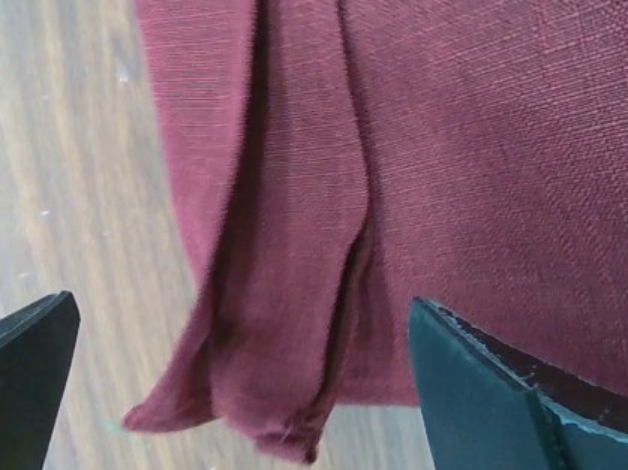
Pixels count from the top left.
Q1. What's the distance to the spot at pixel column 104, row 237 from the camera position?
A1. 26.1cm

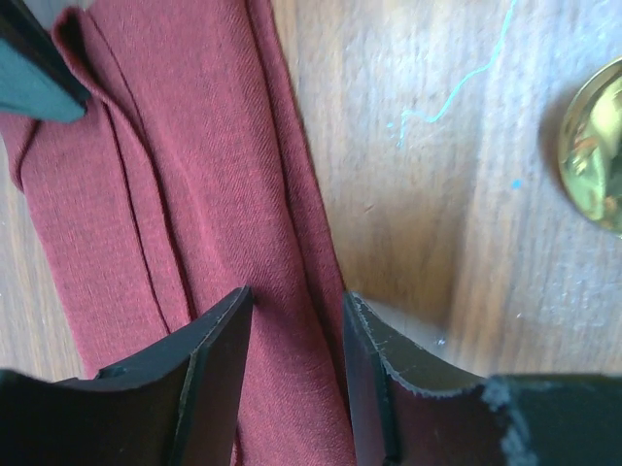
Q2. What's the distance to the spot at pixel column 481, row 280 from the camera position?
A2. 13.6cm

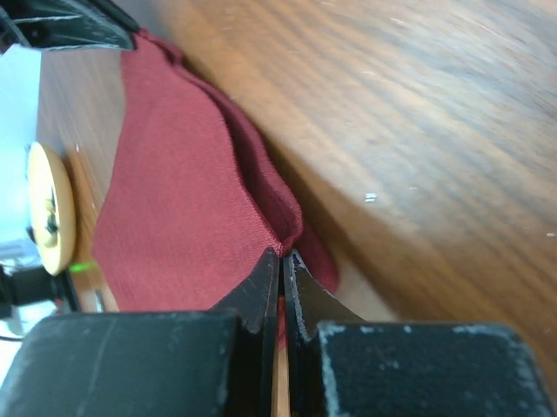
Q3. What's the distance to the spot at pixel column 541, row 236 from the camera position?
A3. 10.8cm

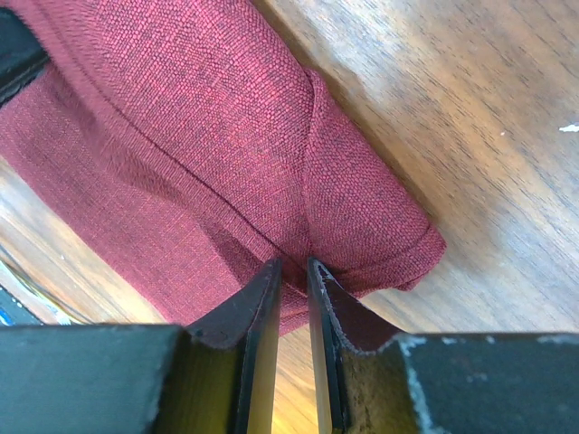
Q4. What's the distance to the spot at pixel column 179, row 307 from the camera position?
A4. 19.7cm

